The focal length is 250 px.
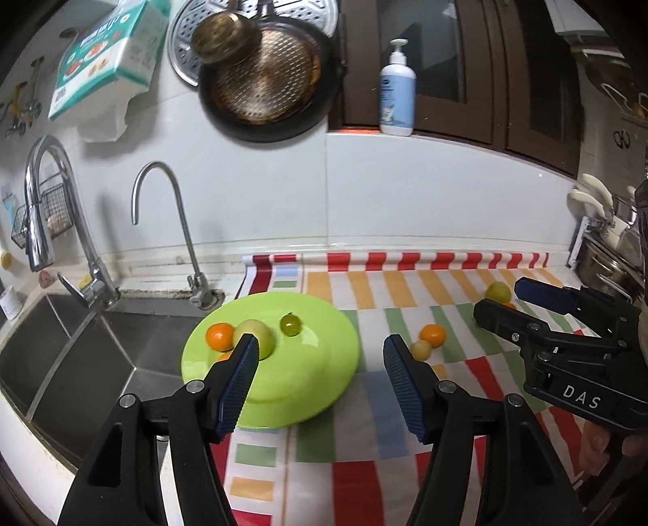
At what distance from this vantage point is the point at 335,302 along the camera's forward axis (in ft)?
1.262

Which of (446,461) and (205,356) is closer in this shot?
(446,461)

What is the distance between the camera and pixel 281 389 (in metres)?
0.250

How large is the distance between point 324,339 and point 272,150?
30.2 cm

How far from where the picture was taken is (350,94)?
366 mm

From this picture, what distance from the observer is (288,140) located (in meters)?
0.355

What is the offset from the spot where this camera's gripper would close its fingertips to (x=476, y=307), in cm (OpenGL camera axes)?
(9.6, 1.5, 0.0)

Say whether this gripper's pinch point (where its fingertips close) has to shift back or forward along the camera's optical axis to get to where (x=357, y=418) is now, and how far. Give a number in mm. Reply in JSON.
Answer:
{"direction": "forward", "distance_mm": 91}

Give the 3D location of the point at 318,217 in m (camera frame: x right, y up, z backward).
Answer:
(-0.005, 0.103, -0.431)

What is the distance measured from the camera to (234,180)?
389mm

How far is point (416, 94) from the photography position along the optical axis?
0.363m

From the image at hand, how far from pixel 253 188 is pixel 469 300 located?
16.53 inches

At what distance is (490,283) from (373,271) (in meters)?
0.246

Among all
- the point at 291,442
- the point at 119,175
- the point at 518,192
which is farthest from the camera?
the point at 518,192

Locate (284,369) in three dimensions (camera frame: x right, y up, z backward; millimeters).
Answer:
(-43, -110, -273)

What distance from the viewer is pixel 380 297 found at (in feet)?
1.289

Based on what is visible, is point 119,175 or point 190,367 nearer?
point 190,367

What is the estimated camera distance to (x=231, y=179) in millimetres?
388

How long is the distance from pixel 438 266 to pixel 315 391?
1.155ft

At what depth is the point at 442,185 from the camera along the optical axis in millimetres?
393

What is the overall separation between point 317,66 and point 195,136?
23.3 centimetres

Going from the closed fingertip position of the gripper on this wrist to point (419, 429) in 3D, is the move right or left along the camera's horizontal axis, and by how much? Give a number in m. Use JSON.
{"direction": "right", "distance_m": 0.032}

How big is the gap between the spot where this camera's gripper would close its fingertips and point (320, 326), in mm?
200

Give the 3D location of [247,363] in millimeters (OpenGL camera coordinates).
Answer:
(-31, -37, -98)

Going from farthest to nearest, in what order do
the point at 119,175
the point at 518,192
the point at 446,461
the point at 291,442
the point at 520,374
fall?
the point at 518,192 → the point at 119,175 → the point at 520,374 → the point at 291,442 → the point at 446,461

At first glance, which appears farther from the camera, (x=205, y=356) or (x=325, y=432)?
(x=205, y=356)

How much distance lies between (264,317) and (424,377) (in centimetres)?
29.4
